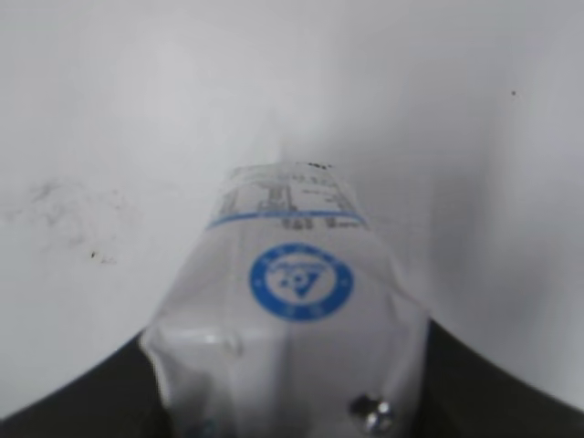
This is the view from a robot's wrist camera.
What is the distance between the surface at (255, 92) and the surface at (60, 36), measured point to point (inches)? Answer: Close to 3.5 inches.
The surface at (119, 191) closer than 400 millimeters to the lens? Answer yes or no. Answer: Yes.
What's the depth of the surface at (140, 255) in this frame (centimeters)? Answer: I'd estimate 22.8 centimeters.
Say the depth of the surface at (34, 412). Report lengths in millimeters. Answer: 61 millimeters or so.
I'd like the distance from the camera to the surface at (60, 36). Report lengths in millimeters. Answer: Its depth is about 201 millimeters.
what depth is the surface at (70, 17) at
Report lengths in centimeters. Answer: It's roughly 19.9 centimeters from the lens.
